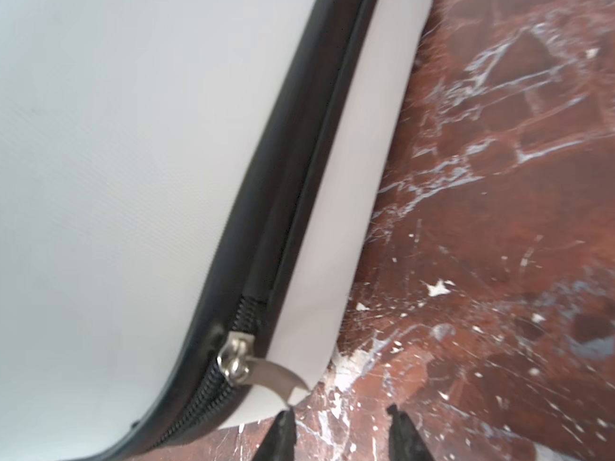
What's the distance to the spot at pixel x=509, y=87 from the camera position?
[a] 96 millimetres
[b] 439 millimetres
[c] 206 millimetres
c

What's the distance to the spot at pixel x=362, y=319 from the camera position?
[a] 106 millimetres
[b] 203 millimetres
b

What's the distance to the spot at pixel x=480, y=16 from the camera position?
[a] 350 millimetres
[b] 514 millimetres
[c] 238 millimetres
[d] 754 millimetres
c

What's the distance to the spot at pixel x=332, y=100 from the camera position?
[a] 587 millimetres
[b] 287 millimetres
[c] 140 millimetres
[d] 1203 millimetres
c

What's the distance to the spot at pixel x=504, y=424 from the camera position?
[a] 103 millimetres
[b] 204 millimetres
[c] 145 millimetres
c

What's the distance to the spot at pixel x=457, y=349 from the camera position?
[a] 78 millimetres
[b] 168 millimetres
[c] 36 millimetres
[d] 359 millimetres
b

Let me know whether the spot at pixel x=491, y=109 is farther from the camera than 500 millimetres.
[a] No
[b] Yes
a

